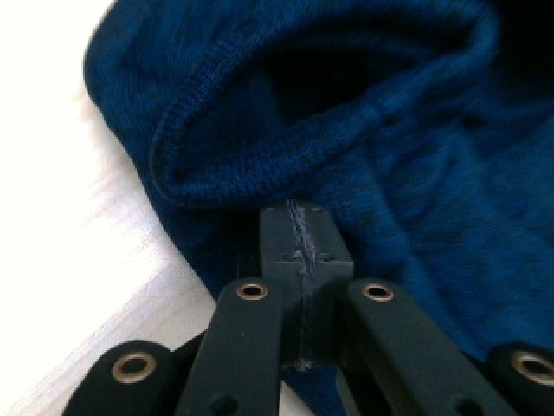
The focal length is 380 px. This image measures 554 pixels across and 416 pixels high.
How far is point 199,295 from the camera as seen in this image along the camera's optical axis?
0.388 feet

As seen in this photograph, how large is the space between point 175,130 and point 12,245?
77 mm

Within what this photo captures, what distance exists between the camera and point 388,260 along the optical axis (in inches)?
4.06

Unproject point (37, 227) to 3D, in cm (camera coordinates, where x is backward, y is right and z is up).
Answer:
(-12.4, -8.2, -0.7)

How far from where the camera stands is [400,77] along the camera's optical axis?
0.115 metres

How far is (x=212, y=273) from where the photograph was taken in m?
0.103

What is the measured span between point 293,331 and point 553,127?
0.531 feet

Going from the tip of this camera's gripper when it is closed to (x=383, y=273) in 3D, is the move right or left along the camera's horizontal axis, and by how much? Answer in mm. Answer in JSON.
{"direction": "right", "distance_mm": 25}

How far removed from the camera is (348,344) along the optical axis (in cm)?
7.4

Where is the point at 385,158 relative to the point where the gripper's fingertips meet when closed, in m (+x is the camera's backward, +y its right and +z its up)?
(-0.008, 0.031, 0.023)

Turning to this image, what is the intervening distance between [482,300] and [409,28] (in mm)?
87

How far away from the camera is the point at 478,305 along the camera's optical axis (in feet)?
0.394

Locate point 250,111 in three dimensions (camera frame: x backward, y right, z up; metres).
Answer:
(-0.115, -0.008, 0.029)

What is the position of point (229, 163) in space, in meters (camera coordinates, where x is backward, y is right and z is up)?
(-0.096, -0.012, 0.011)

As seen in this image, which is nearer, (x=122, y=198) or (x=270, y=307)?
(x=270, y=307)

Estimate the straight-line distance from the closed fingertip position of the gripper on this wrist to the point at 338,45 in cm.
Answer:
5.9

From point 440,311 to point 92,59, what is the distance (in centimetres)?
13.3

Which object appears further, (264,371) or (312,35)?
(312,35)

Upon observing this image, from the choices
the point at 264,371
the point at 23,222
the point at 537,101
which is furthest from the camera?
the point at 537,101

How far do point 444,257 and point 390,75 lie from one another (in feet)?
0.201

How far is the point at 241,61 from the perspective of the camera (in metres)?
0.094

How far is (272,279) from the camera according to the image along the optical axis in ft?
0.259

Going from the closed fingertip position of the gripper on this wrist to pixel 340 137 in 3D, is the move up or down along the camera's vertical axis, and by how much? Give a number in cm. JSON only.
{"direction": "up", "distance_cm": 2.6}

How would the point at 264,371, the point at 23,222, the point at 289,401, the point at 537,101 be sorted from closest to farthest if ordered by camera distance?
1. the point at 264,371
2. the point at 289,401
3. the point at 23,222
4. the point at 537,101

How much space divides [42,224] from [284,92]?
0.095m

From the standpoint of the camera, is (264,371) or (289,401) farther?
(289,401)

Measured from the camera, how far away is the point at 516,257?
0.433ft
